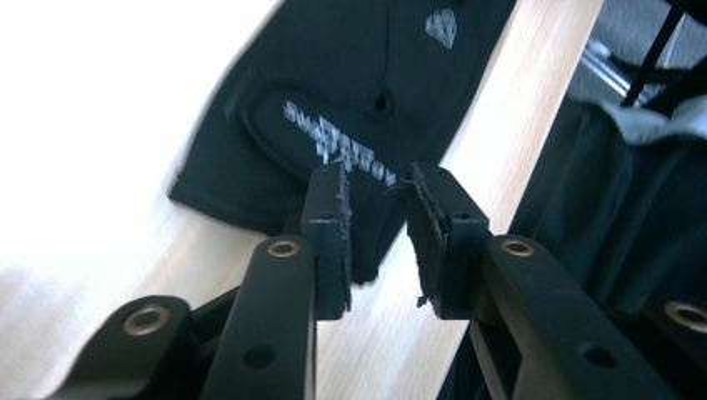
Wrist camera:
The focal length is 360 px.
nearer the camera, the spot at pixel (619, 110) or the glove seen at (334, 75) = the glove seen at (334, 75)
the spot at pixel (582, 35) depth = 23.0 cm
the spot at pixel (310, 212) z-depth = 8.6 cm
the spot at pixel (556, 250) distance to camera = 21.9 cm
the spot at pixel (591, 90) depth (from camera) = 109.3 cm
